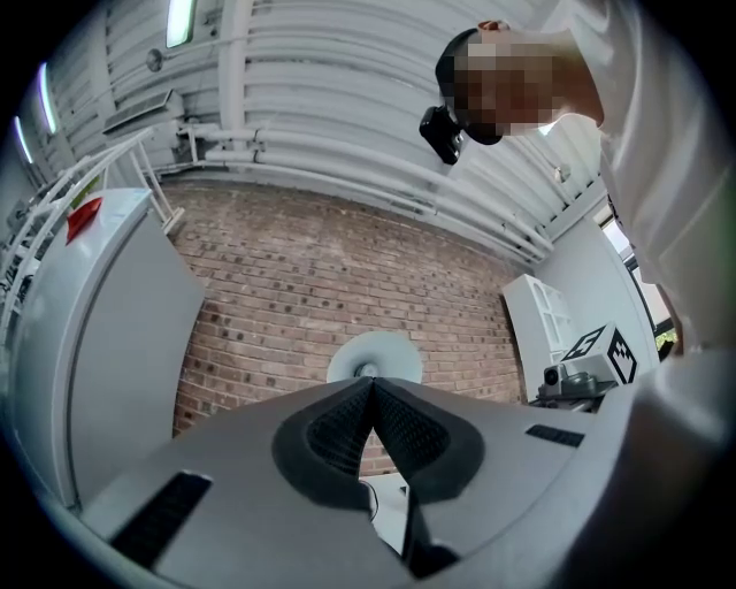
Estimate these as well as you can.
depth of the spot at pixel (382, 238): 125.1 cm
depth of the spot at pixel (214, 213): 92.0 cm
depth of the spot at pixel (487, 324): 117.7 cm
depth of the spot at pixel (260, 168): 100.5 cm
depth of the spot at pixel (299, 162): 102.3 cm
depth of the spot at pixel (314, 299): 88.0 cm
